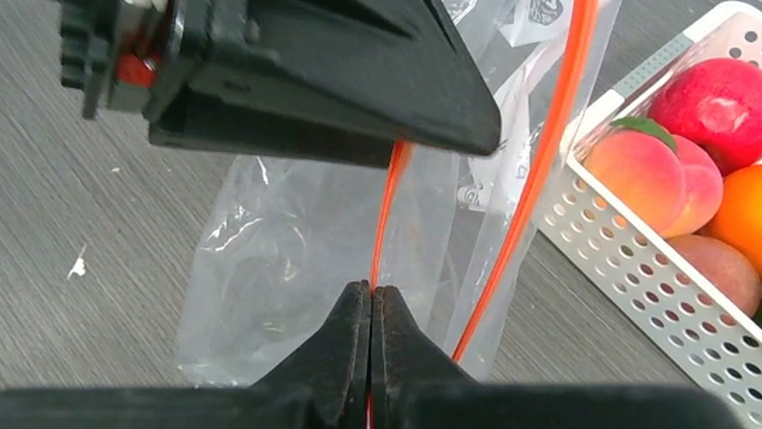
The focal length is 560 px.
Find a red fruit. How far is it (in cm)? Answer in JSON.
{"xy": [721, 104], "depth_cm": 35.4}
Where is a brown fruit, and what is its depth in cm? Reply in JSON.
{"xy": [715, 259], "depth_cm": 31.7}
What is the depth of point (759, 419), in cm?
32.0
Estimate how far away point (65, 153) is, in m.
0.365
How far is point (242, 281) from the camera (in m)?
0.345
